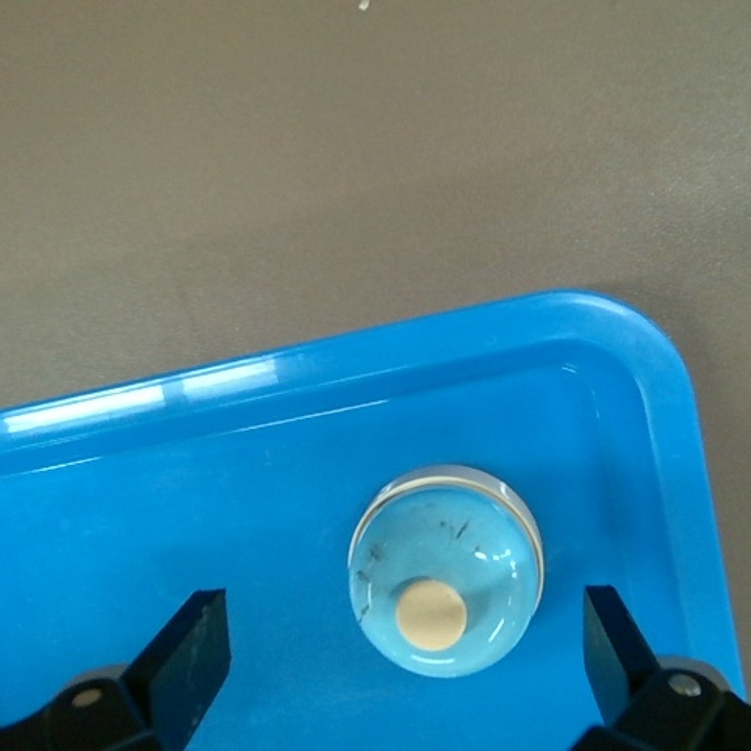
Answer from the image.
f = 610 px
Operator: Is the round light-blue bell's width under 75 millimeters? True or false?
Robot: true
